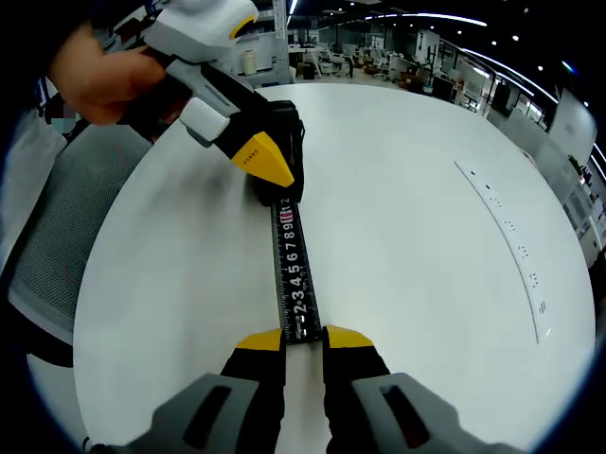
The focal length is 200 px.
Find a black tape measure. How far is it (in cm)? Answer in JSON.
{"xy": [299, 317], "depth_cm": 11.4}
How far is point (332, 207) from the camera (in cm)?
19.1
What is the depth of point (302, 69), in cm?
300.9
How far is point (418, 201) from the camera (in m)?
0.194
